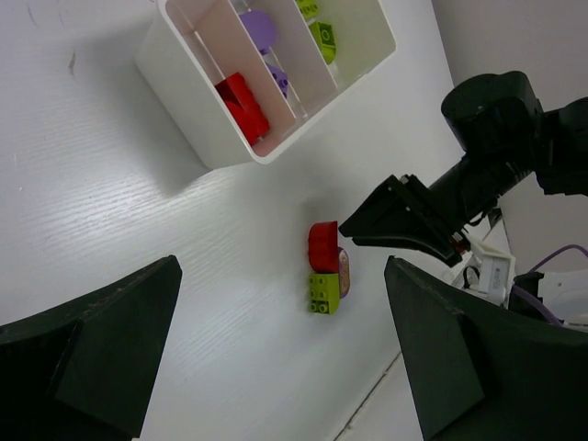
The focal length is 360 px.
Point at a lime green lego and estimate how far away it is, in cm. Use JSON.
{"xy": [325, 296], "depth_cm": 42.4}
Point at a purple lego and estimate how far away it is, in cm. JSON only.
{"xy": [258, 23], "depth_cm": 37.6}
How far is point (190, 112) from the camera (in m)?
0.310
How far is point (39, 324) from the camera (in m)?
0.080
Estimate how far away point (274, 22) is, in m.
0.400
